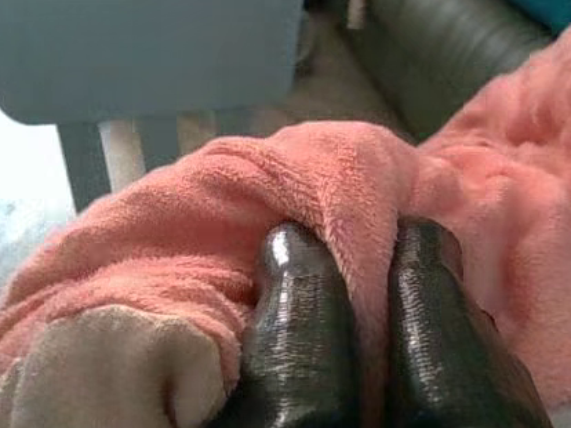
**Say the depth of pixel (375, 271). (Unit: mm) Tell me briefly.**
Approximately 78 mm.

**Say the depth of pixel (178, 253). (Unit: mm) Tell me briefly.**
Approximately 103 mm.

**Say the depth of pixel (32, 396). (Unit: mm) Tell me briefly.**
Approximately 65 mm.

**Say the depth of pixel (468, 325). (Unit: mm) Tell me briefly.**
Approximately 65 mm.

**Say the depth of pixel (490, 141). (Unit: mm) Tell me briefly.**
Approximately 167 mm.

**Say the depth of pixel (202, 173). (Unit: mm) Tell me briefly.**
Approximately 104 mm.

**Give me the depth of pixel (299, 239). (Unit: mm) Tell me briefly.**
Roughly 86 mm from the viewpoint.

